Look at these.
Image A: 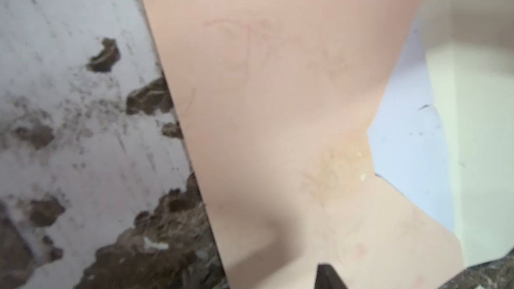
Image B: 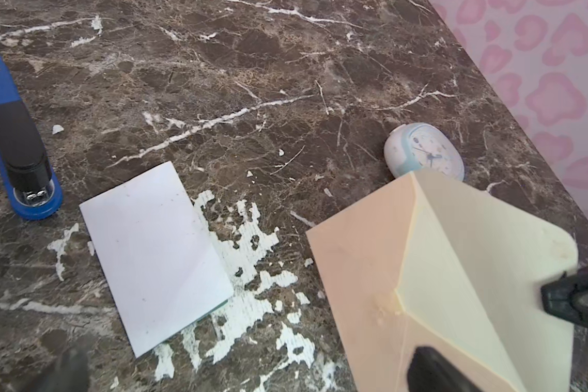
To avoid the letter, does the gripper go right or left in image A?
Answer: left
